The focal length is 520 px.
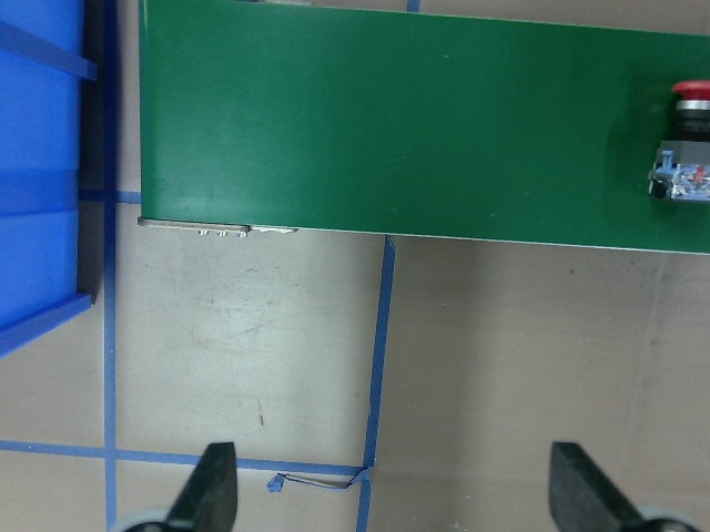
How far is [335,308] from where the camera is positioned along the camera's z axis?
0.465m

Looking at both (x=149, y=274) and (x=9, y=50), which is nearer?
(x=9, y=50)

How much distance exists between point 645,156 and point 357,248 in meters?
0.234

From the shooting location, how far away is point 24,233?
0.368 m

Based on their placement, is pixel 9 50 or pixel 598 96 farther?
pixel 598 96

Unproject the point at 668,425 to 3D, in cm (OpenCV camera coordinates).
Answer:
(29.1, 15.2, 49.4)

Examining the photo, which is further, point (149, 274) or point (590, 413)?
point (590, 413)

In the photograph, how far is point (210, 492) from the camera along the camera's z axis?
116 millimetres

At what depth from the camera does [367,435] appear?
1.620 ft

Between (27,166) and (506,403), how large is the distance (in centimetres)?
43.9

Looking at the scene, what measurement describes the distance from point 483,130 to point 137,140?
281mm

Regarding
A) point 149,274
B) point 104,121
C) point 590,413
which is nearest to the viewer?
point 104,121

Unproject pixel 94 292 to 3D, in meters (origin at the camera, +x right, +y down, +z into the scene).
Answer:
(-0.239, 0.023, 0.460)

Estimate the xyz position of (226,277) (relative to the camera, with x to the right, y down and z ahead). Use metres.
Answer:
(-0.121, 0.010, 0.458)

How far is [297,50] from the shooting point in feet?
1.190

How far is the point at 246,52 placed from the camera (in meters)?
0.361

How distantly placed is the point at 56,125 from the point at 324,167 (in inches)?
8.17

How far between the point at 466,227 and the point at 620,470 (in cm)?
31.2

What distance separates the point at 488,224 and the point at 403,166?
0.076m

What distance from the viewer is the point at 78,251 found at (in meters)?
0.452

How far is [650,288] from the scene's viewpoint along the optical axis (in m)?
0.462

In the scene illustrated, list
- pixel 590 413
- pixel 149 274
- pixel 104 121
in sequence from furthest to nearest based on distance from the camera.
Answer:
1. pixel 590 413
2. pixel 149 274
3. pixel 104 121

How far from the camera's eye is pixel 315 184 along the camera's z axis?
376 millimetres
